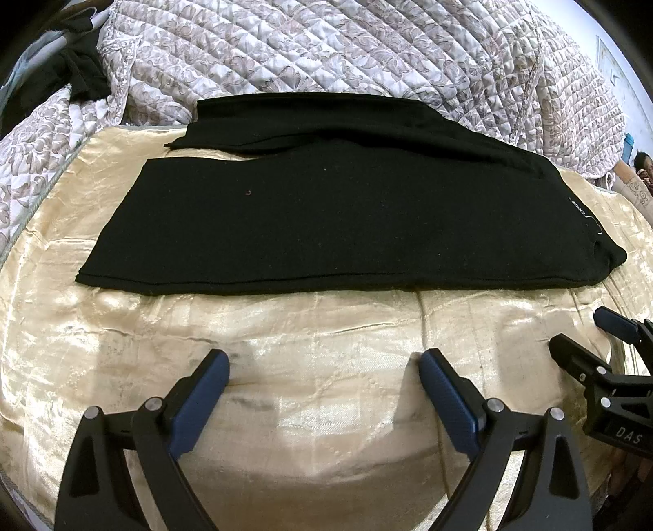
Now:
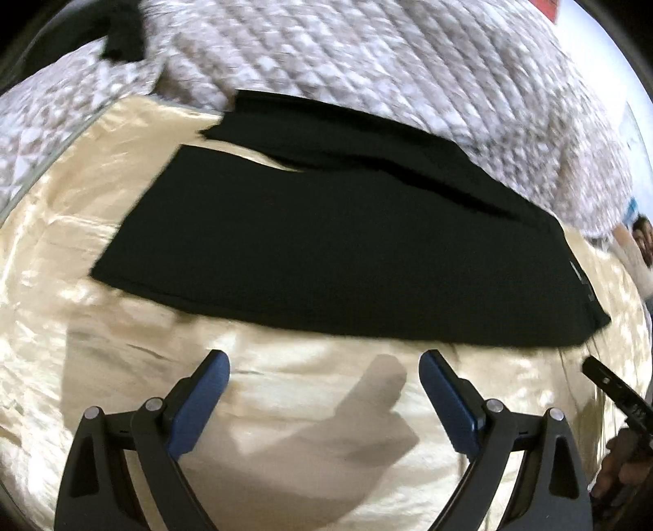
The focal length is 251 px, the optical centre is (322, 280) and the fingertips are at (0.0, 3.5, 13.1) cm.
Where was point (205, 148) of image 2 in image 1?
[168, 157]
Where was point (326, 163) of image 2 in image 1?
[292, 147]
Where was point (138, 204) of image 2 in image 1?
[113, 216]
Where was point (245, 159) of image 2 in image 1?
[208, 158]
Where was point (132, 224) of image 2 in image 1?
[111, 233]
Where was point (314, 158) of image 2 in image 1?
[278, 144]
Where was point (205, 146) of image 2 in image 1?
[170, 155]
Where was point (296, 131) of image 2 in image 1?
[255, 124]
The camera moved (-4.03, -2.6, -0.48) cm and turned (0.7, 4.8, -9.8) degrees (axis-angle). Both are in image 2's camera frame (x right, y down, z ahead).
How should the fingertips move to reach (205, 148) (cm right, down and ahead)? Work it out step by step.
Same point in image 1: (168, 157)
Lens distortion: too large to triangulate
Depth ≈ 19.9 cm
Right of the camera ≈ -11.3 cm
Down from the camera ≈ -12.7 cm
Offset = (right, down, depth) - fingertips = (-11.3, -12.7, 19.9) - (0.0, 3.5, 13.1) = (-11.3, -16.2, 6.8) cm
Between the fingers? no
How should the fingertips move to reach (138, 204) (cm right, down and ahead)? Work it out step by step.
Same point in image 1: (113, 216)
Lens distortion: too large to triangulate
Depth ≈ 15.0 cm
Right of the camera ≈ -14.3 cm
Down from the camera ≈ -5.9 cm
Offset = (right, down, depth) - fingertips = (-14.3, -5.9, 15.0) - (0.0, 3.5, 13.1) = (-14.3, -9.4, 1.9) cm
Between the fingers? no
